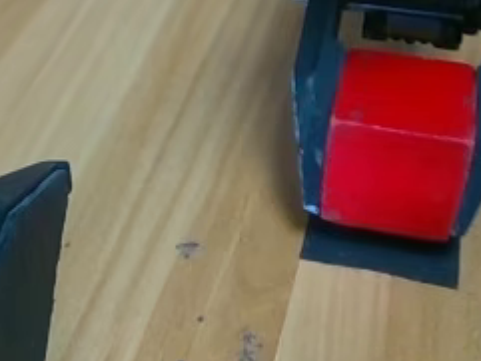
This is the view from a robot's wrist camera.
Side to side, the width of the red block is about 0.039 metres.
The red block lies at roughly 0.222 metres from the camera.
